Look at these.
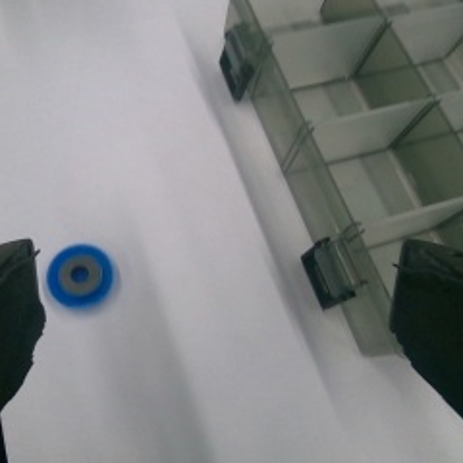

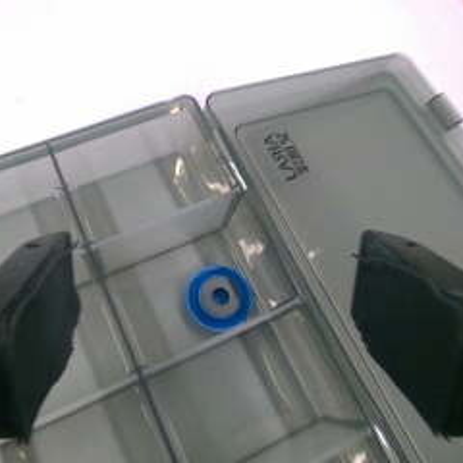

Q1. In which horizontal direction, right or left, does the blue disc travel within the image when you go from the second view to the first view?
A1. left

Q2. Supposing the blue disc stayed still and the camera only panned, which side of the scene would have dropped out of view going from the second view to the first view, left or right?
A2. left

